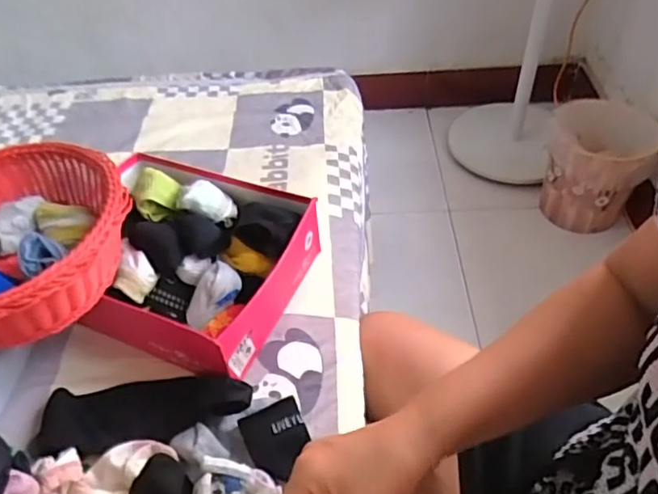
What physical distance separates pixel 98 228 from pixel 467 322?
1095 mm

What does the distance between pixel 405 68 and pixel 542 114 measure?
0.457 metres

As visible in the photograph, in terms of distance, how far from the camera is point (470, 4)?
1.686m

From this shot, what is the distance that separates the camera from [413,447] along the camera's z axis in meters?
0.371

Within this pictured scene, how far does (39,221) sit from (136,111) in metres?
0.500

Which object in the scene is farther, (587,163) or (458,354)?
(587,163)

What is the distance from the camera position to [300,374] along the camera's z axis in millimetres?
690

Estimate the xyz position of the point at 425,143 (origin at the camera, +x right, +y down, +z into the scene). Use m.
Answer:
(0.285, -0.306, 1.681)

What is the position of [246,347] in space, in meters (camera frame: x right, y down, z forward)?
(-0.098, 0.118, 0.667)

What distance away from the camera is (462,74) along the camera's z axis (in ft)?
5.892

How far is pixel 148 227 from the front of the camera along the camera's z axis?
739mm

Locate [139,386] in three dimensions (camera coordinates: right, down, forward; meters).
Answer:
(-0.230, 0.168, 0.676)

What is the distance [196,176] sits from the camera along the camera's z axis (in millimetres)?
803

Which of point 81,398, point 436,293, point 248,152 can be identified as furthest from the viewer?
point 436,293

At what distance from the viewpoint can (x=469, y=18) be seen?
1.709 metres

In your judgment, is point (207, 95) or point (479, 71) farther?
point (479, 71)

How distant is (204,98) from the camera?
1.145 m

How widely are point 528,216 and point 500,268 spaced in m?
0.160

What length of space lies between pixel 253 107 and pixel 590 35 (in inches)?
39.98

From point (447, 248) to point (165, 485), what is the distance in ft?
3.621

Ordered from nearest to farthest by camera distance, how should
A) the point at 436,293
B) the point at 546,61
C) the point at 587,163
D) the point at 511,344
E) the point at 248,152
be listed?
the point at 511,344
the point at 248,152
the point at 587,163
the point at 436,293
the point at 546,61

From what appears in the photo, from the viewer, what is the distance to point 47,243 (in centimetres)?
64.2

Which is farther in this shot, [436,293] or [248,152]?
[436,293]
